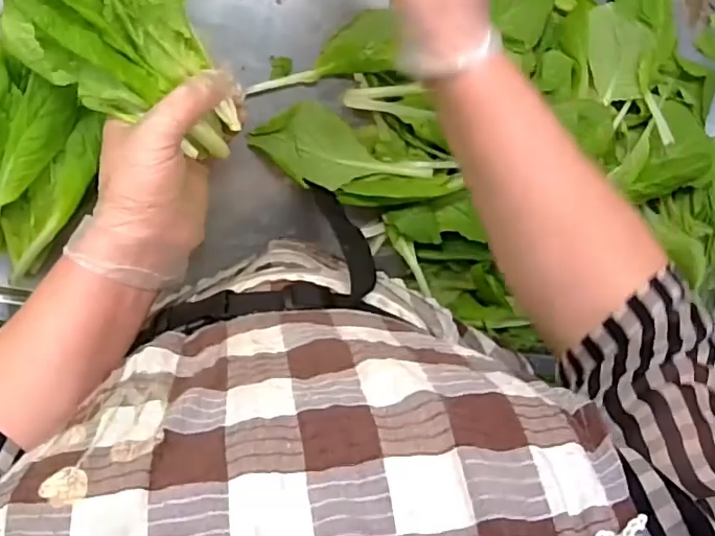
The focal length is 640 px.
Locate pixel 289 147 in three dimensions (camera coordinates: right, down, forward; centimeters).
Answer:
(-5.4, -9.8, 51.0)

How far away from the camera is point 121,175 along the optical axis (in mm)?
345

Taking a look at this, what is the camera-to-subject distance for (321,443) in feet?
0.790

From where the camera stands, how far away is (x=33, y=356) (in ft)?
1.028

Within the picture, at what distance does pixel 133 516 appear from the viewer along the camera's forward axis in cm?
20.9

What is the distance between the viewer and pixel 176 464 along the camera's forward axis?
22.9 centimetres

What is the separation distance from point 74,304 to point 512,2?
40.5cm

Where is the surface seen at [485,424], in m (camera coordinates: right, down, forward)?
(0.051, 0.060, 0.241)

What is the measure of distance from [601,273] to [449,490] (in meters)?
0.171

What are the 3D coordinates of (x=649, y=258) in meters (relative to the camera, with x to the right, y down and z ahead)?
(0.168, -0.003, 0.339)

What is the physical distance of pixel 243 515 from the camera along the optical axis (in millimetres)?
213

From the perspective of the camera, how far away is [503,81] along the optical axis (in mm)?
334

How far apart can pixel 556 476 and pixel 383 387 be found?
3.23 inches

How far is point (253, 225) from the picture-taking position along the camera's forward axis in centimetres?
53.9

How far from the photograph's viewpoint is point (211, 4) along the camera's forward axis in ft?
1.541
